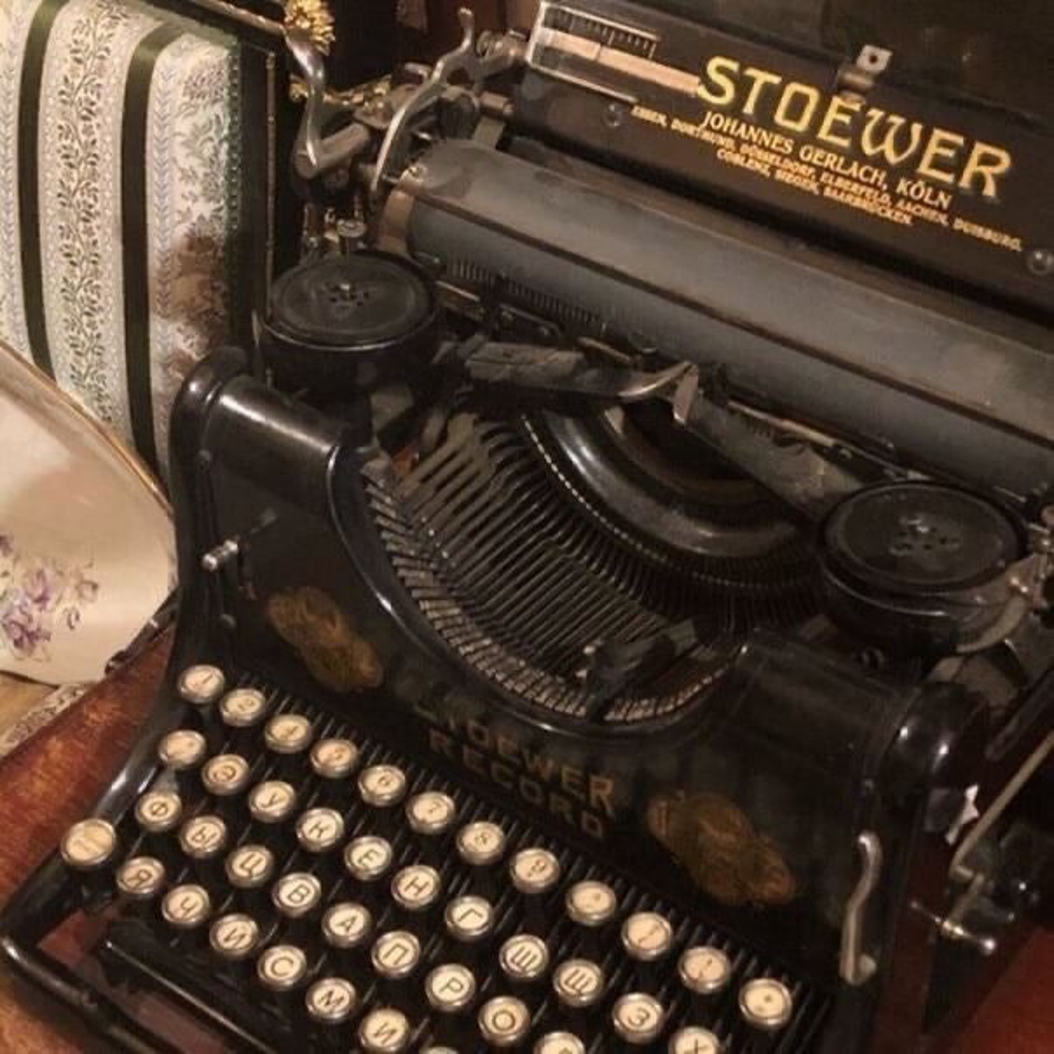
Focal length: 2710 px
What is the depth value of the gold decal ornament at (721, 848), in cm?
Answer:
80
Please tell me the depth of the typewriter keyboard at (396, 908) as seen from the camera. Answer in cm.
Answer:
85
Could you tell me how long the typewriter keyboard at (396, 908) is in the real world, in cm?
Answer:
24
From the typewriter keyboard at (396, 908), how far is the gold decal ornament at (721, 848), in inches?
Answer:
4
